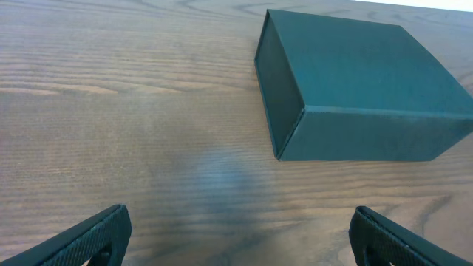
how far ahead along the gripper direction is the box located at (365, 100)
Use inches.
5.4 in.
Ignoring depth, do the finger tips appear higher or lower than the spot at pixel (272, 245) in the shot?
Higher.
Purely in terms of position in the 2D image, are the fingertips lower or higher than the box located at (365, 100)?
Lower.
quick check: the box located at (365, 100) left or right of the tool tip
Right.
